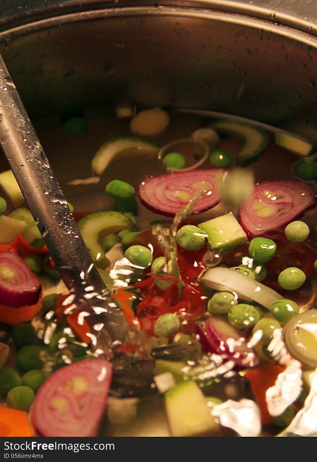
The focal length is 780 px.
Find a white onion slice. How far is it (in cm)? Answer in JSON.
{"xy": [240, 286], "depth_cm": 22.3}
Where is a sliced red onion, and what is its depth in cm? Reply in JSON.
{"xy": [181, 191], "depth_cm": 24.7}
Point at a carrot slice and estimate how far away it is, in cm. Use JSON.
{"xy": [262, 385], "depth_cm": 20.9}
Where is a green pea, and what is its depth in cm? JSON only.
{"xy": [191, 237], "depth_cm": 23.2}
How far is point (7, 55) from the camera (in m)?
0.242
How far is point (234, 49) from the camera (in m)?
0.249
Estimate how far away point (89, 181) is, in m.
0.256
